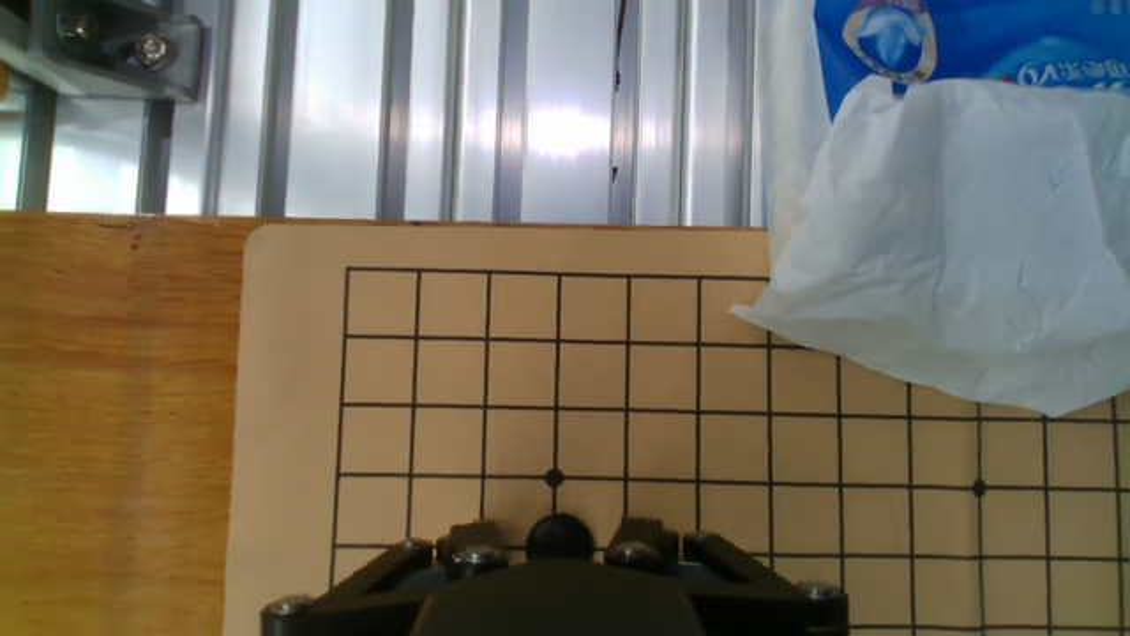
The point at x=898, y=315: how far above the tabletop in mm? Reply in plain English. The point at x=898, y=315 is 38 mm above the tabletop.
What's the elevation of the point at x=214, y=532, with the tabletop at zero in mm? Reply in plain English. Relative to the tabletop, the height of the point at x=214, y=532 is 0 mm.
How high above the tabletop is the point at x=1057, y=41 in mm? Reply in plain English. Relative to the tabletop, the height of the point at x=1057, y=41 is 45 mm.
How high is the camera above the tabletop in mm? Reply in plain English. The camera is 273 mm above the tabletop.
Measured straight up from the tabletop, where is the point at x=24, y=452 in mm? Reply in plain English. Measured up from the tabletop, the point at x=24, y=452 is at 0 mm.
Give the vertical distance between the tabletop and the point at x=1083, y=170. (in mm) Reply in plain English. Measured up from the tabletop, the point at x=1083, y=170 is at 56 mm.
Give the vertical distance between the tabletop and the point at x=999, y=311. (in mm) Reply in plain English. The point at x=999, y=311 is 39 mm above the tabletop.
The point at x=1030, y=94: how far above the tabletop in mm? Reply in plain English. The point at x=1030, y=94 is 59 mm above the tabletop.
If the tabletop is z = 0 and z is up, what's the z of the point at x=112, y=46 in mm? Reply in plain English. Relative to the tabletop, the height of the point at x=112, y=46 is 15 mm.
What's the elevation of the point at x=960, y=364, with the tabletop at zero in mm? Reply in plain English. Measured up from the tabletop, the point at x=960, y=364 is at 22 mm.
